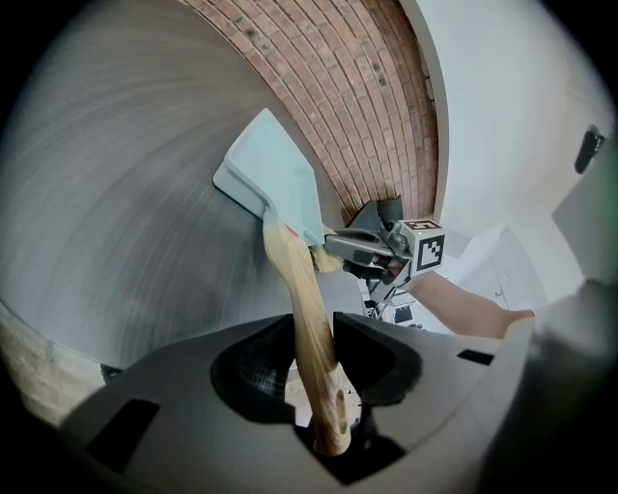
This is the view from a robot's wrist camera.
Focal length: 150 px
The pan at pixel (274, 178) lies at roughly 19.2 cm from the camera.
The camera sees point (400, 270) at a depth of 19.2 cm.
Along the camera's viewing axis, point (247, 218) is 13.8 cm out.
In the real scene, the pan at pixel (274, 178) and point (272, 298) are separated by 15.8 cm, point to point.
The segment joining point (422, 285) and point (267, 240) has a length of 27.2 cm.
Point (267, 240) and point (315, 341) differ in depth, and the closer of them is point (315, 341).
From the lens, point (278, 160) is about 22.1 cm away.
The distance from point (278, 160) to point (315, 341) is 25.0 cm.
